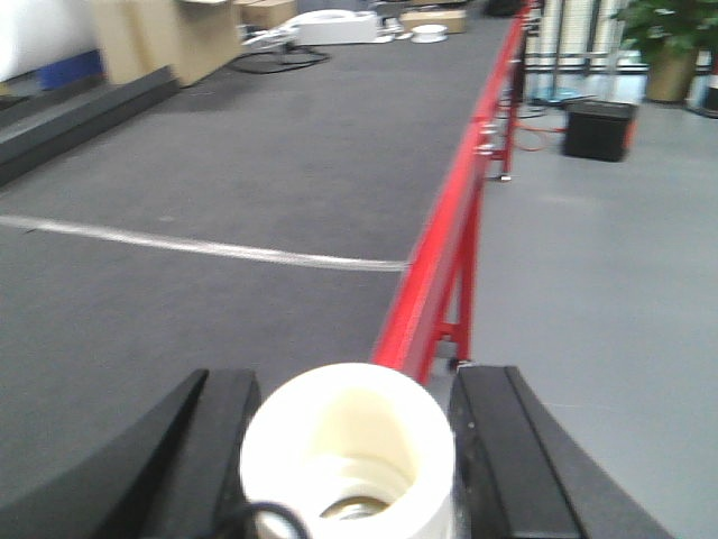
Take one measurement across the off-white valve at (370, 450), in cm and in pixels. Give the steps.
Real span ~ 4.0 cm
Endpoints: (241, 450), (454, 450)
Apparent span = 454 - 241 = 213 px
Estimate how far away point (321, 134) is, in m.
1.103
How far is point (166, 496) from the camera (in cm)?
8.1
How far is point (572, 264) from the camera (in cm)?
267.7
